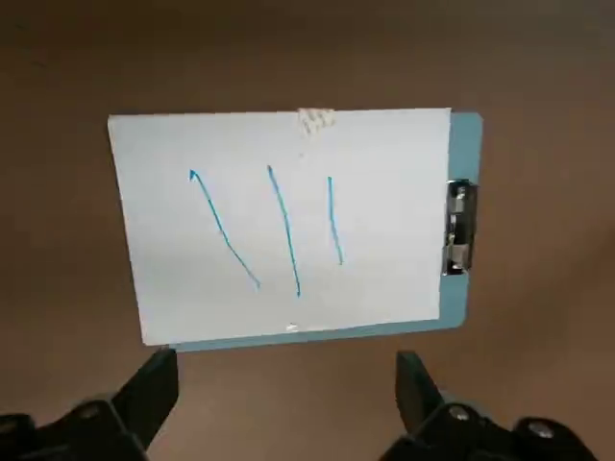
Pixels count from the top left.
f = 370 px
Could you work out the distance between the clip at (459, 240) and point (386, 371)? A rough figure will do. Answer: 161 mm.
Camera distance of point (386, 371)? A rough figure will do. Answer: 407 mm.
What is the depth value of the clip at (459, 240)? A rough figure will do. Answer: 378 mm.
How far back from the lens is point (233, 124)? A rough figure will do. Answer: 321 mm.
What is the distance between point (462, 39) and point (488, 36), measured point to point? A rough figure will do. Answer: 25 mm.
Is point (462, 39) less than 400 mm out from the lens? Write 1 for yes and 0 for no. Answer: 1
